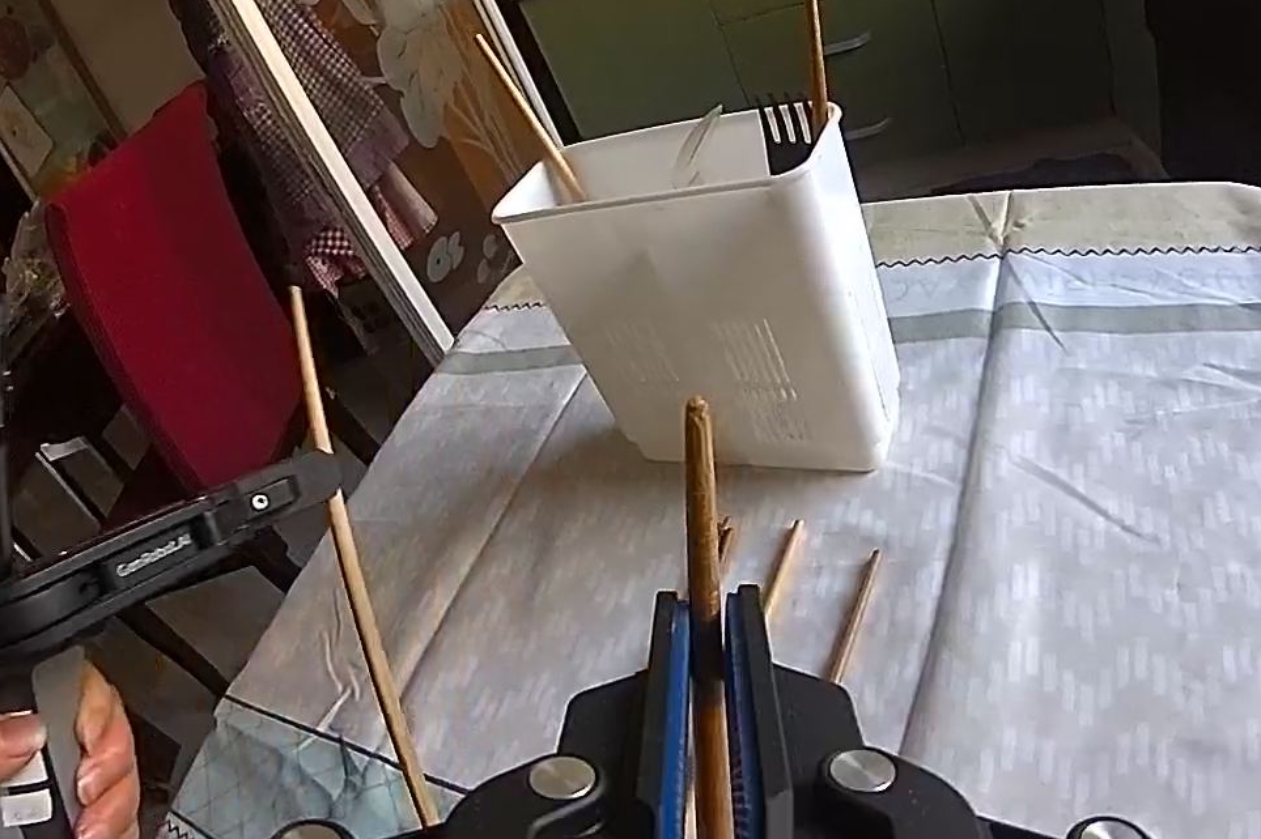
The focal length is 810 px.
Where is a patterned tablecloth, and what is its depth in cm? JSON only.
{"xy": [1159, 545], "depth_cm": 28.1}
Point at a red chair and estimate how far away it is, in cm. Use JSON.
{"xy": [165, 297], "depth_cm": 96.0}
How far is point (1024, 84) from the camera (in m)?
1.646
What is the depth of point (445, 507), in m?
0.456
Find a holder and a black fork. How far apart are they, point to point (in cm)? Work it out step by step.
Holder: at (727, 336), depth ≈ 32.5 cm
Black fork: at (789, 124), depth ≈ 30.3 cm
Difference across the image ≈ 8.7 cm
Depth difference = 32.5 − 30.3 = 2.2 cm
Straight-line distance = √(difference across the image² + depth difference²) = √(8.7² + 2.2²) = 9.0 cm
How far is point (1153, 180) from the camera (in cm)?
152.9
